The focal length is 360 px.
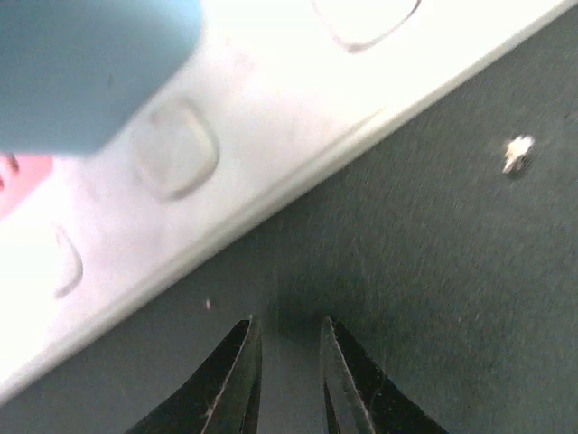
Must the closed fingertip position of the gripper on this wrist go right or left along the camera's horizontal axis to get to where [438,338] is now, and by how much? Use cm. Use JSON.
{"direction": "right", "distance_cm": 3.8}

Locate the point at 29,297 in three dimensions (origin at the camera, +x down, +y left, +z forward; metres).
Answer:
(0.018, 0.062, 0.083)

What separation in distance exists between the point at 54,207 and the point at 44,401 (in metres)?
0.11

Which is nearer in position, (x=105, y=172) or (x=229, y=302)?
(x=105, y=172)

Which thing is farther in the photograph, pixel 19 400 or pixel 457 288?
pixel 19 400

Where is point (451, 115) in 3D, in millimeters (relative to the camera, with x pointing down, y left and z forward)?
(-24, -38, 82)

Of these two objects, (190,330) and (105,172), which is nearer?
(105,172)

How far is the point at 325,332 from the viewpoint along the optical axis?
0.09 metres

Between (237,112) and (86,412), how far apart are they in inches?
5.40

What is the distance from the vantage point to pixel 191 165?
0.217 ft

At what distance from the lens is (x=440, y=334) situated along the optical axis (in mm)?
92

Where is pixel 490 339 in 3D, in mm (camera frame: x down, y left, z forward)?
(30, -51, 89)

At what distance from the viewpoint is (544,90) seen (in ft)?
0.25

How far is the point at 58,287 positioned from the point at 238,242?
4.6 centimetres

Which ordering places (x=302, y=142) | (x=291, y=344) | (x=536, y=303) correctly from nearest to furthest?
(x=302, y=142), (x=536, y=303), (x=291, y=344)

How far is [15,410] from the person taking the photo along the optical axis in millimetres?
147

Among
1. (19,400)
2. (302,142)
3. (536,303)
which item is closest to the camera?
(302,142)

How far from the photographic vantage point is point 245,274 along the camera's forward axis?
0.10 m

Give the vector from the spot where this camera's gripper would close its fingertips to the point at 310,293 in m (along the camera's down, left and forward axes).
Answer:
(-0.012, -0.005, 0.005)

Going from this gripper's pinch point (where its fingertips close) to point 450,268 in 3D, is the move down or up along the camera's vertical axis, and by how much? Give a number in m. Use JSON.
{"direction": "up", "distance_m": 0.021}

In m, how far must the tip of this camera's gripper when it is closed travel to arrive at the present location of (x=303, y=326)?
0.008

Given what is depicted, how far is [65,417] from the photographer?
0.14 meters

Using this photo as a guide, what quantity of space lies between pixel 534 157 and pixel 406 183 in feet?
0.09

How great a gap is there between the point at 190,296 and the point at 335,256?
1.93 inches

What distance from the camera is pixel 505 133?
0.08 meters

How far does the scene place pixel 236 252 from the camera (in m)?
0.10
